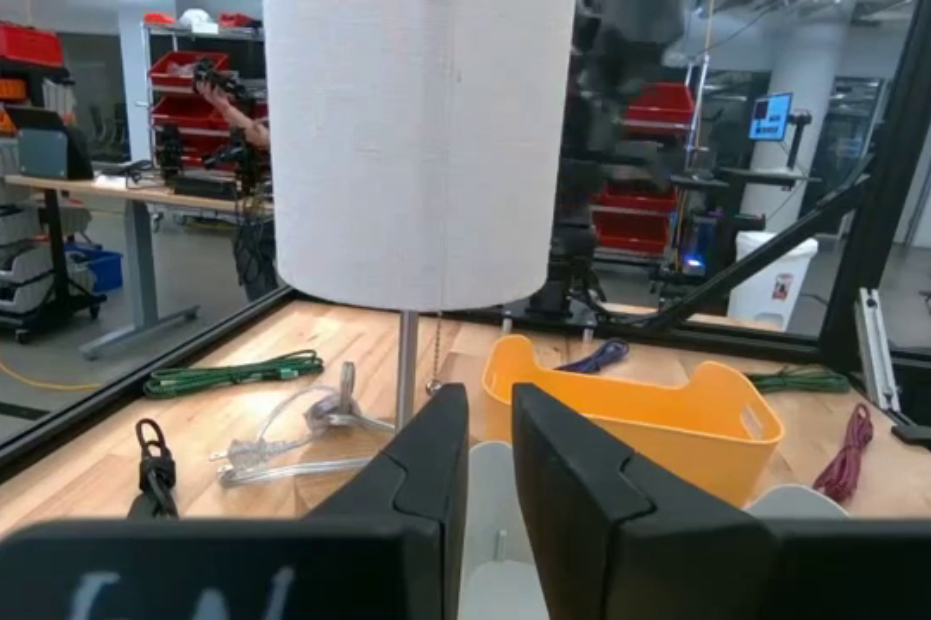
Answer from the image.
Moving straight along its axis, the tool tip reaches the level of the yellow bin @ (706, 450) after 0.209 meters.
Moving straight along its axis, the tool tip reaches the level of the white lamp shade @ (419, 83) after 0.149 meters.
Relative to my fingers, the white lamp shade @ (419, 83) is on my left.
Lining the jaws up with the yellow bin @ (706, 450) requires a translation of 0.159 meters to the right and 0.148 meters down.
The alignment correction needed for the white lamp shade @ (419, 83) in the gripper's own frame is 0.019 meters to the left and 0.067 meters up.
